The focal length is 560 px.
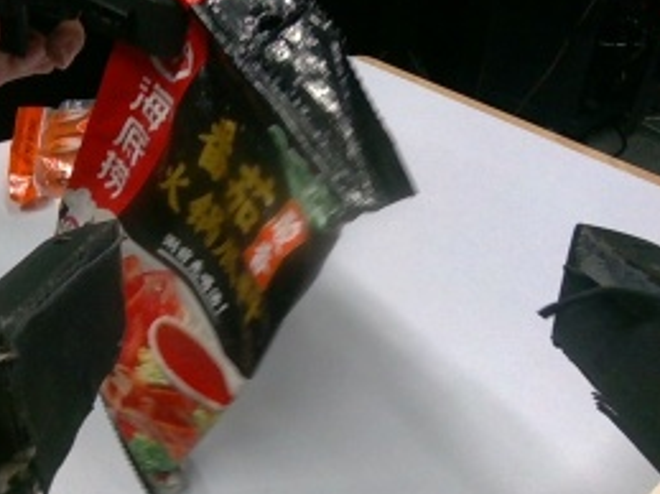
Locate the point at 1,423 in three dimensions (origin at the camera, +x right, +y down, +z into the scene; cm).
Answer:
(-4.0, 2.1, 6.4)

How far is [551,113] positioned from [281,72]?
168.9cm

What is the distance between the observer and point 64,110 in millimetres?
537

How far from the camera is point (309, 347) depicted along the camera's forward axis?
0.339 m

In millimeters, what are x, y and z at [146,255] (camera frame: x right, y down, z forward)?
(-78, 4, 228)

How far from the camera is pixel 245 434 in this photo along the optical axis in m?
0.293

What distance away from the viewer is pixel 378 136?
178mm

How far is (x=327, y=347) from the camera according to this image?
34.0 cm

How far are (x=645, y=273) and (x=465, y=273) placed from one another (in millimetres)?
318

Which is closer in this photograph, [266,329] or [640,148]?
[266,329]

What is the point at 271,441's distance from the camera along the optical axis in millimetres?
290

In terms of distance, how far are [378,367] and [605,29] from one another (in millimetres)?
1653

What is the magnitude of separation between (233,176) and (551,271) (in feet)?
0.901

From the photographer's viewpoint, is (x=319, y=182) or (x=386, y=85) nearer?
(x=319, y=182)

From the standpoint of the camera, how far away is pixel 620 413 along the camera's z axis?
0.286 feet

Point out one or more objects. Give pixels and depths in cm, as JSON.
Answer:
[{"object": "dangling packet", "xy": [243, 202], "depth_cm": 19.8}]

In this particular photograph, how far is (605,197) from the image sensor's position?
468 mm
